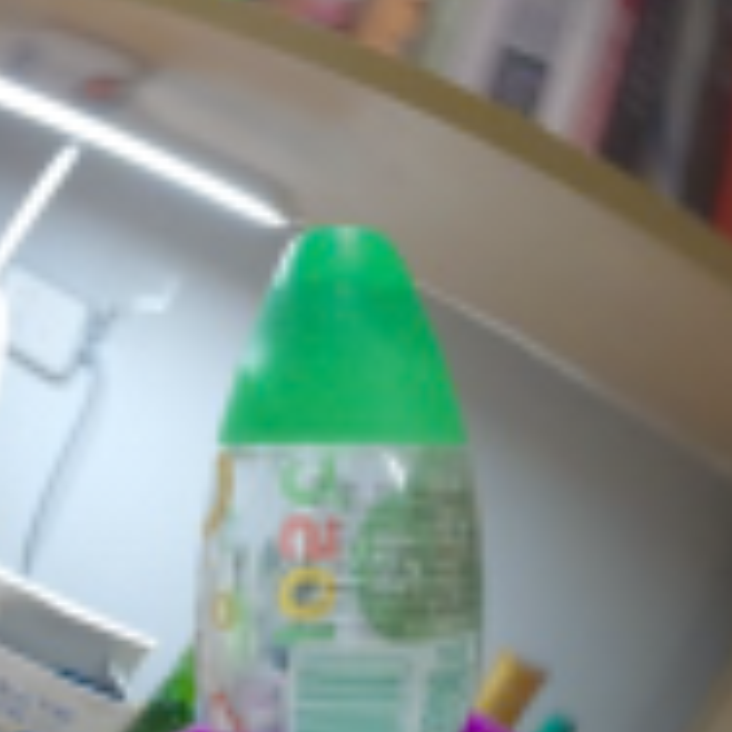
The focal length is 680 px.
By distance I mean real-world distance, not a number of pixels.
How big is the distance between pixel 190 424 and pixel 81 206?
24.6cm

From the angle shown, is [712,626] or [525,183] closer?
[525,183]

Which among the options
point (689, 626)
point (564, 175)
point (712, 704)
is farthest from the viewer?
point (689, 626)

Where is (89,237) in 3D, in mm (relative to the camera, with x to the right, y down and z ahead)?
(-265, -130, 617)

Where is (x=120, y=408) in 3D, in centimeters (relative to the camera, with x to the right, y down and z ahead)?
(-22.4, 3.6, 59.6)

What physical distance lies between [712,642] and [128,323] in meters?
0.649

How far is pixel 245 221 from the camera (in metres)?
0.624

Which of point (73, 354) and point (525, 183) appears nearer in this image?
point (525, 183)

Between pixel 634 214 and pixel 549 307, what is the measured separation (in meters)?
0.143

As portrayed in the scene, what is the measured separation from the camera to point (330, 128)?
11.80 inches

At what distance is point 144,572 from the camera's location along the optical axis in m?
0.576

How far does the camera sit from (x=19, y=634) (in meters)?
0.345

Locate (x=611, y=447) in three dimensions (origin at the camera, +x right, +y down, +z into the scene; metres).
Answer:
(0.228, 0.071, 0.601)

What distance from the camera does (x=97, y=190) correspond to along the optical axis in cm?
62.3

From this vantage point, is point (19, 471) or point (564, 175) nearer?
point (564, 175)

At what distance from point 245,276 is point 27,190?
0.252 metres

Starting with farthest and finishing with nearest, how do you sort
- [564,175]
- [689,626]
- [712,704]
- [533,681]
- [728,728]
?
[689,626], [712,704], [728,728], [533,681], [564,175]

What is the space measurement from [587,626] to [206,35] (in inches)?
22.29

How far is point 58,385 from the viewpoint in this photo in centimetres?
59.8

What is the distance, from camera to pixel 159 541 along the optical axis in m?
0.581

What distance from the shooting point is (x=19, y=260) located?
610mm

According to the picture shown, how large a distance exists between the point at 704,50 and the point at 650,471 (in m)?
0.408

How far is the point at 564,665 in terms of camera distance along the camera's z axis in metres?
0.572
